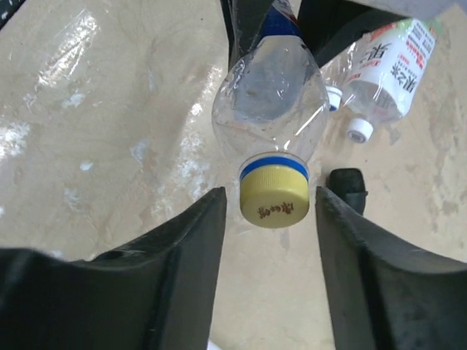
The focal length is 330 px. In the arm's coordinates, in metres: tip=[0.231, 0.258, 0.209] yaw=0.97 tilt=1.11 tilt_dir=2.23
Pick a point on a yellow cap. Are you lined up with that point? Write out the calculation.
Yellow cap: pixel (274, 192)
Where the gripper would land, going straight down: (268, 195)
Error right in the image ≈ -0.008 m
Error up in the image ≈ 0.002 m
Image right, in the arm's axes = (cos(yaw), sin(yaw)) = (cos(0.97), sin(0.97)) = (0.565, 0.825)
Image up, in the arm's axes = (-sin(yaw), cos(yaw)) = (-0.825, 0.565)
Move = error right × image right + error up × image up = -0.008 × (0.565, 0.825) + 0.002 × (-0.825, 0.565) = (-0.006, -0.005) m
Goal = tip + move = (0.231, 0.258) + (-0.006, -0.005) = (0.225, 0.253) m
Length of the move = √((-0.006)² + (-0.005)²) = 0.008 m
Lined up (within 0.02 m)? 0.008 < 0.02, so yes
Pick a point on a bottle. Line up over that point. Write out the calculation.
Bottle: pixel (269, 109)
Where the gripper would land, going straight down: (268, 195)
Error right in the image ≈ 0.000 m
Error up in the image ≈ 0.040 m
Image right, in the arm's axes = (cos(yaw), sin(yaw)) = (cos(0.97), sin(0.97)) = (0.565, 0.825)
Image up, in the arm's axes = (-sin(yaw), cos(yaw)) = (-0.825, 0.565)
Move = error right × image right + error up × image up = 0.000 × (0.565, 0.825) + 0.040 × (-0.825, 0.565) = (-0.033, 0.023) m
Goal = tip + move = (0.231, 0.258) + (-0.033, 0.023) = (0.198, 0.281) m
Length of the move = √((-0.033)² + 0.023²) = 0.040 m
Lined up to begin with (within 0.02 m)? 0.040 ≥ 0.02, so no
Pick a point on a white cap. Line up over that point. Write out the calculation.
White cap: pixel (360, 129)
Where the gripper would land, going straight down: (268, 195)
Error right in the image ≈ 0.215 m
Error up in the image ≈ 0.084 m
Image right, in the arm's axes = (cos(yaw), sin(yaw)) = (cos(0.97), sin(0.97)) = (0.565, 0.825)
Image up, in the arm's axes = (-sin(yaw), cos(yaw)) = (-0.825, 0.565)
Move = error right × image right + error up × image up = 0.215 × (0.565, 0.825) + 0.084 × (-0.825, 0.565) = (0.052, 0.225) m
Goal = tip + move = (0.231, 0.258) + (0.052, 0.225) = (0.283, 0.483) m
Length of the move = √(0.052² + 0.225²) = 0.231 m
Lined up to begin with (within 0.02 m)? 0.231 ≥ 0.02, so no
